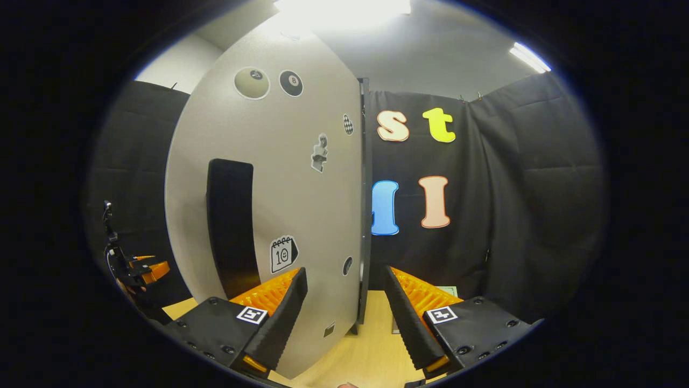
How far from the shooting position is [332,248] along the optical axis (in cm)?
25.6

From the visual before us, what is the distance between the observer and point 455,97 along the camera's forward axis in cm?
79.2

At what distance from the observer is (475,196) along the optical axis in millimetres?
680

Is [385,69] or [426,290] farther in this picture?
[385,69]

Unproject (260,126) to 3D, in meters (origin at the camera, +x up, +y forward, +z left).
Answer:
(0.076, 0.135, 0.080)

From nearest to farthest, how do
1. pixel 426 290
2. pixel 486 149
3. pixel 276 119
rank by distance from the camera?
pixel 426 290, pixel 276 119, pixel 486 149

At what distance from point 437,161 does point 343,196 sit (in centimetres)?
68.2

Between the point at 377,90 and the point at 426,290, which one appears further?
the point at 377,90

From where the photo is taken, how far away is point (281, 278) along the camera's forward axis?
4.61 inches

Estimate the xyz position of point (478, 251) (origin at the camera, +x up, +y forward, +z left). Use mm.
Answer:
(-301, 622, -654)

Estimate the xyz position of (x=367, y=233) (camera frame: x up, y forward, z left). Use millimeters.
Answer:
(-85, 354, -46)

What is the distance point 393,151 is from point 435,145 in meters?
0.240

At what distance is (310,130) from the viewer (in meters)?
0.204

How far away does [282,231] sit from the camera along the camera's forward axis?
0.166 metres

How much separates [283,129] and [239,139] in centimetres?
5.8

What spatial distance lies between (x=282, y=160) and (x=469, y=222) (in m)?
0.859

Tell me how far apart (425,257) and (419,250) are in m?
0.056

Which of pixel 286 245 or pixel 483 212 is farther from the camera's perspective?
pixel 483 212

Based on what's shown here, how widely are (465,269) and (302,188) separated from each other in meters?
0.888

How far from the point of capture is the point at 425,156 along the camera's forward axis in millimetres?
761

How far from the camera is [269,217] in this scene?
0.150m

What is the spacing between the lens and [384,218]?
739 mm

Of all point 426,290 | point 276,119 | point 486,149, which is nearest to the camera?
point 426,290
